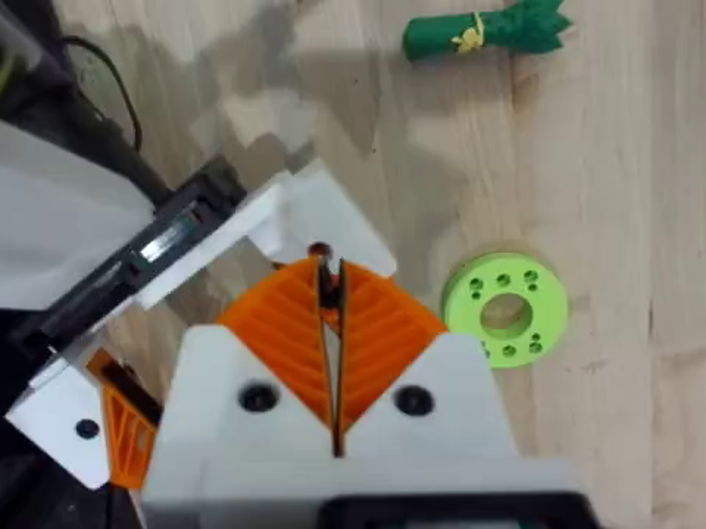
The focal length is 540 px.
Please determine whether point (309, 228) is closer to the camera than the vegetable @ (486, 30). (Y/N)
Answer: Y
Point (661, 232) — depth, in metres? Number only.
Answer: 0.399
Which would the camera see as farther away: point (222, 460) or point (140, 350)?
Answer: point (140, 350)
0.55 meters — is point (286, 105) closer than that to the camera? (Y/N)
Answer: Y
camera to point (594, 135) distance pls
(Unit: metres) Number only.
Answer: 0.375
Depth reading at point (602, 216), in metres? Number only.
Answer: 0.394
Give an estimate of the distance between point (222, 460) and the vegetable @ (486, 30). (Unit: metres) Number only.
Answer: 0.306
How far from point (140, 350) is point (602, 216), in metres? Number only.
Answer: 0.364
